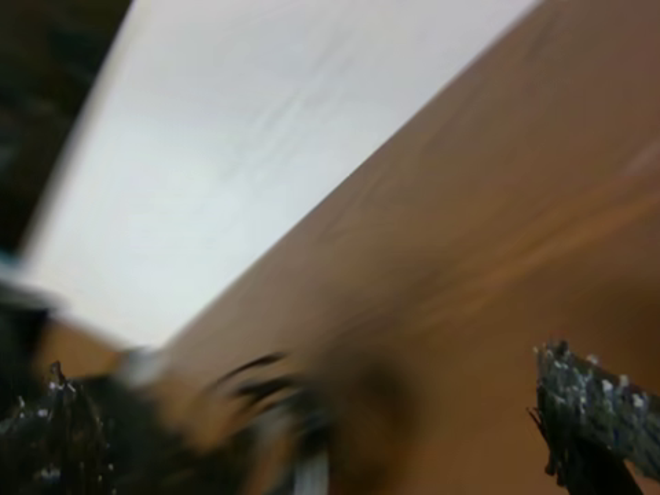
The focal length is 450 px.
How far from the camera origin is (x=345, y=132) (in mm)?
623

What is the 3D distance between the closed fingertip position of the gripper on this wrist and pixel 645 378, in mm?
195

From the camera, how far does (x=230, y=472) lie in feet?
0.984

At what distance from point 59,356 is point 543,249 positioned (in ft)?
3.429

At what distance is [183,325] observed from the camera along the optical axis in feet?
3.239

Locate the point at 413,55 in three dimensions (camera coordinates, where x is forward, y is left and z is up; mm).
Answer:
(543, -99, 231)

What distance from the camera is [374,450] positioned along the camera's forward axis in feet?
1.056

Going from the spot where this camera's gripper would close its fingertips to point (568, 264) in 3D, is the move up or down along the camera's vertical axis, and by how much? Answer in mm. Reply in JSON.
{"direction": "up", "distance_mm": 24}

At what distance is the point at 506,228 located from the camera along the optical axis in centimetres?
33.9

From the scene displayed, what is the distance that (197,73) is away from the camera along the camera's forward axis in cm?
58.7

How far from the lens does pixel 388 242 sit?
1.525ft

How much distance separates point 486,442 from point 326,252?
1.140 feet

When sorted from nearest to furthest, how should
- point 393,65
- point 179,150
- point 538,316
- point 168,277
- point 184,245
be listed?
1. point 538,316
2. point 393,65
3. point 179,150
4. point 184,245
5. point 168,277

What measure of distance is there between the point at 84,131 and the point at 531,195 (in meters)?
0.646

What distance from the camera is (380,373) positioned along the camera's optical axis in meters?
0.363

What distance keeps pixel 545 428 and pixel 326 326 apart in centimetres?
39.3

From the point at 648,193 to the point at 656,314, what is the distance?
7.8 centimetres

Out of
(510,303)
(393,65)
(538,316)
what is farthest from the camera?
(393,65)

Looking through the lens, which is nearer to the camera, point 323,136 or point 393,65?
point 393,65

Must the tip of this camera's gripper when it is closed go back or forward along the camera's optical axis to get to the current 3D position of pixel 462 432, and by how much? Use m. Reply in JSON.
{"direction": "forward", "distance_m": 0.180}

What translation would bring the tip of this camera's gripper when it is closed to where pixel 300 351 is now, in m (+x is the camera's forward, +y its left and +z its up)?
(0.393, 0.027, -0.079)

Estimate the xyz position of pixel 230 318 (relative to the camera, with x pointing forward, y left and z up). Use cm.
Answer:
(74.6, 17.0, -12.0)

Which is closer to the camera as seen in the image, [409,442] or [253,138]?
[409,442]

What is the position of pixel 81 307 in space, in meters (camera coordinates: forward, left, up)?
(0.998, 0.578, -0.139)

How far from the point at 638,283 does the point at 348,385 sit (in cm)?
23.0

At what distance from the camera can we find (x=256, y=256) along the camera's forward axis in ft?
2.660

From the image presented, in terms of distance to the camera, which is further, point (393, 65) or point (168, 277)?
point (168, 277)
